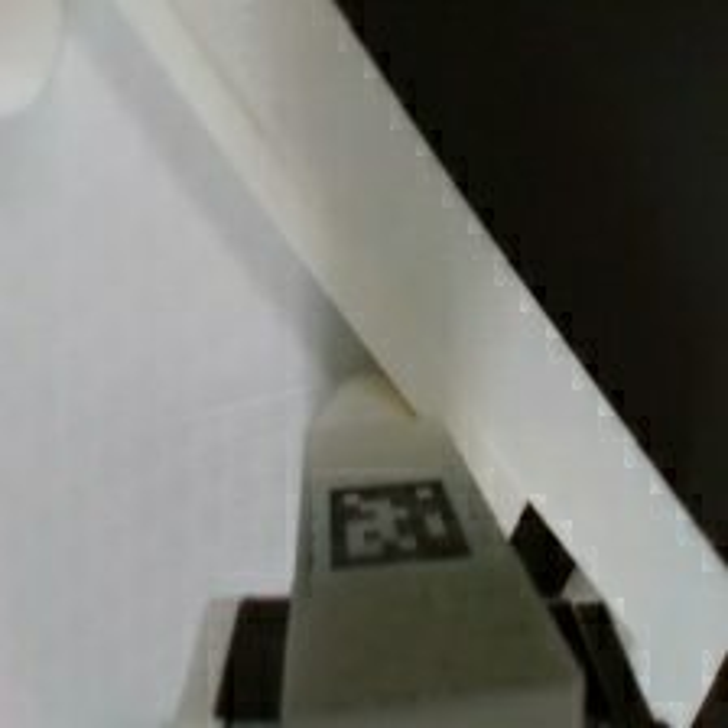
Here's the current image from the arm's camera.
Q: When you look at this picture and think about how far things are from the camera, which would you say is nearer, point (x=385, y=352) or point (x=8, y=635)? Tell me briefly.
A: Point (x=385, y=352) is the nearer one.
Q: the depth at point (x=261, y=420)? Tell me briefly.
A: Estimated at 6 inches.
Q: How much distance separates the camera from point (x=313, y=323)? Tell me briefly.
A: It's about 5 inches away.
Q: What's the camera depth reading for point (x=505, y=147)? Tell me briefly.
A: 5 inches from the camera.
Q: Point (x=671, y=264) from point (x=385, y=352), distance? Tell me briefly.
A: Roughly 3 inches.
